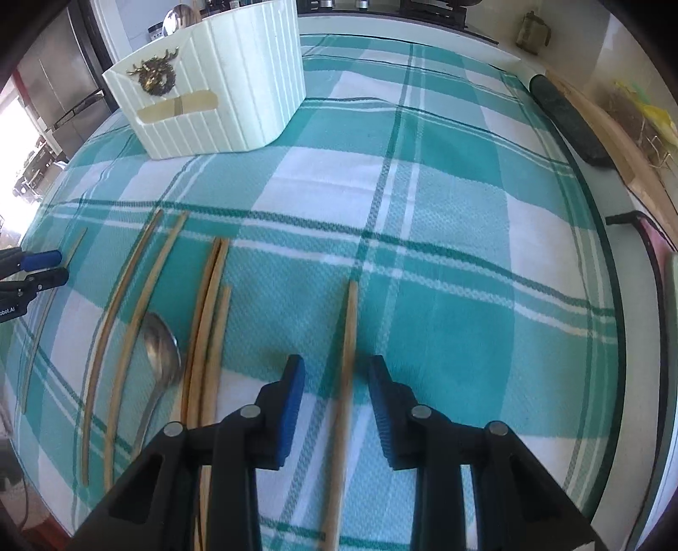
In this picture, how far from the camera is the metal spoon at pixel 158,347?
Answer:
4.4 inches
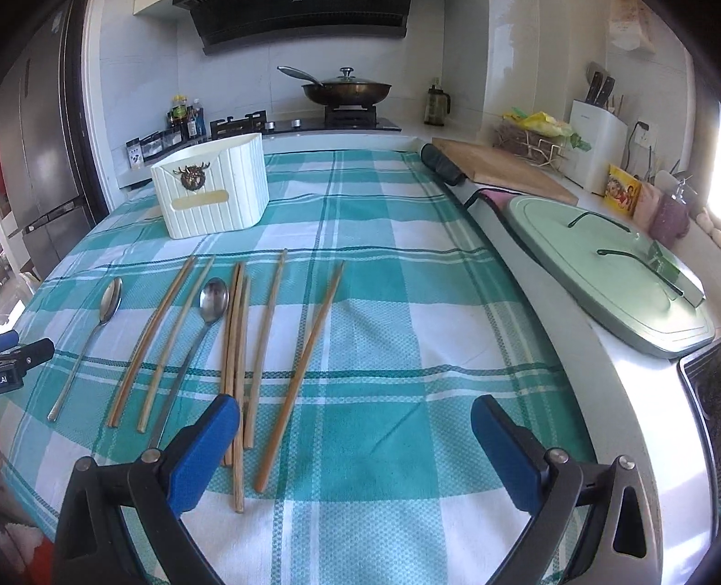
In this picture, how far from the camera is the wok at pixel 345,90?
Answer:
29.6 inches
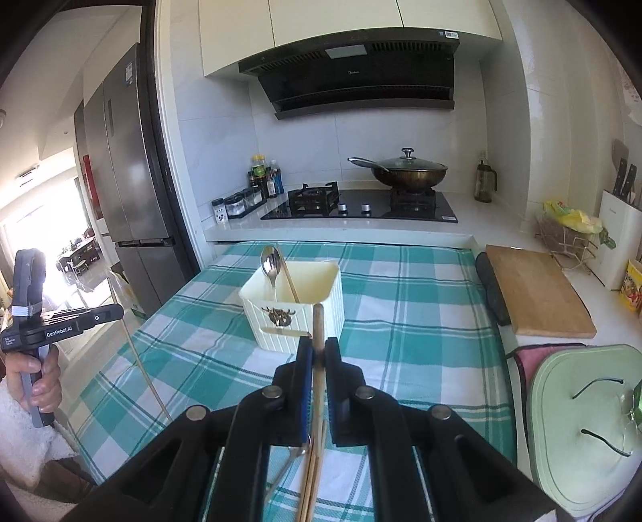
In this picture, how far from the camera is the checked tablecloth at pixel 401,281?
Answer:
23.2 inches
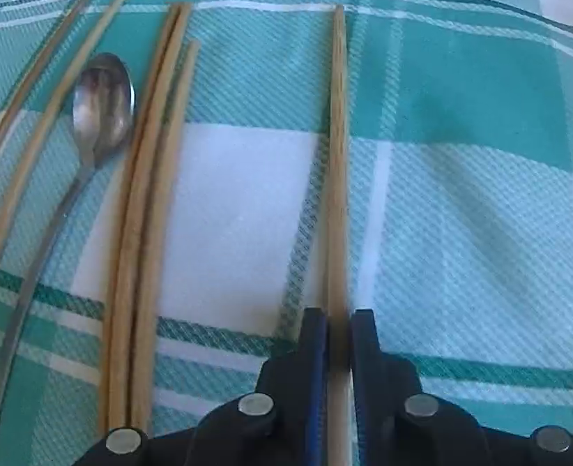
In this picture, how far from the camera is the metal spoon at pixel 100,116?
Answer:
6.0 inches
